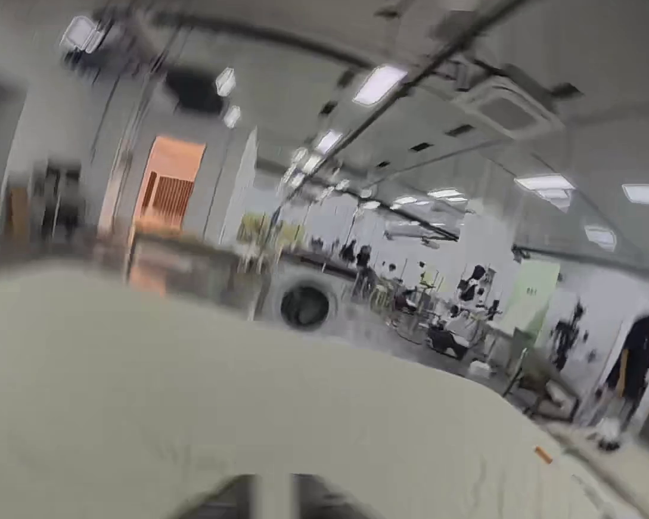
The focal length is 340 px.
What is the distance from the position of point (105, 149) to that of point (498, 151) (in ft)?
27.90

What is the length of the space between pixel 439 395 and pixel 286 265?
1.50 metres

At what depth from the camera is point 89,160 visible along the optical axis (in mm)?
5438

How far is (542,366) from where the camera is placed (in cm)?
240.6

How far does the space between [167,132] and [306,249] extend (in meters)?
5.83

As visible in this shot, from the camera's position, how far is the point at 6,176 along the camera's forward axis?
11.439 feet

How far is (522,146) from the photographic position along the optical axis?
750.6 cm

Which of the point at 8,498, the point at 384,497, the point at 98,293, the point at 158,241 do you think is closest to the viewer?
the point at 8,498

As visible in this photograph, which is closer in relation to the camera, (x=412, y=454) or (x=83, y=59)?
(x=412, y=454)

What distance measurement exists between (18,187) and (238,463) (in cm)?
580.0

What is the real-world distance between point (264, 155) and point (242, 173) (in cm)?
147.6

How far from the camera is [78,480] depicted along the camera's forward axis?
23.6cm

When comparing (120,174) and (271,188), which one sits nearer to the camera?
(120,174)

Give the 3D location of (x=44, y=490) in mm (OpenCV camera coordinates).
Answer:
(-279, 219, 198)

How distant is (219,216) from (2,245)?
4.49m

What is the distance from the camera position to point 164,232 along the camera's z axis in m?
2.05

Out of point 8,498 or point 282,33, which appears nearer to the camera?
point 8,498

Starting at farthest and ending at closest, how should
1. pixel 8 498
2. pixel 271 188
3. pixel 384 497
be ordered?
pixel 271 188, pixel 384 497, pixel 8 498

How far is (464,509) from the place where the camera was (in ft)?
1.48

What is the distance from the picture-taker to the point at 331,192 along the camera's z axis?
8899mm

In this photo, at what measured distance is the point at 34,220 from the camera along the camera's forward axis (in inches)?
173.87

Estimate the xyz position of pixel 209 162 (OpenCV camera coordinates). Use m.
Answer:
(-2.346, -2.124, 6.773)

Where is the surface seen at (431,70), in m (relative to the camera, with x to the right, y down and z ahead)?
(1.470, -2.559, 4.034)
